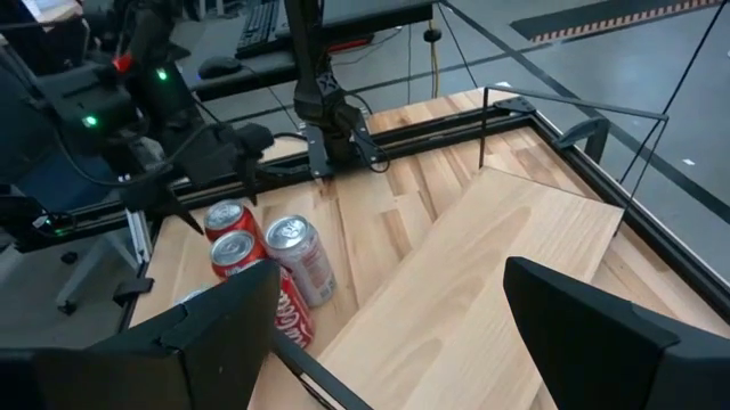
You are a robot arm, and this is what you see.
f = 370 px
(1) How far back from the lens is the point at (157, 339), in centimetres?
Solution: Its depth is about 6.0 centimetres.
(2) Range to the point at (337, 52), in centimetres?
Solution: Around 328.9 centimetres.
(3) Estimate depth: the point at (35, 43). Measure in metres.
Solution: The camera is 0.485 metres from the point at (35, 43).
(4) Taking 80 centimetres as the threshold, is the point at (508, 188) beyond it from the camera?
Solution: No
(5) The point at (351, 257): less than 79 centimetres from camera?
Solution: Yes
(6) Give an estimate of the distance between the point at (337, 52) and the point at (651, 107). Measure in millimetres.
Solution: I'd say 2364 millimetres.
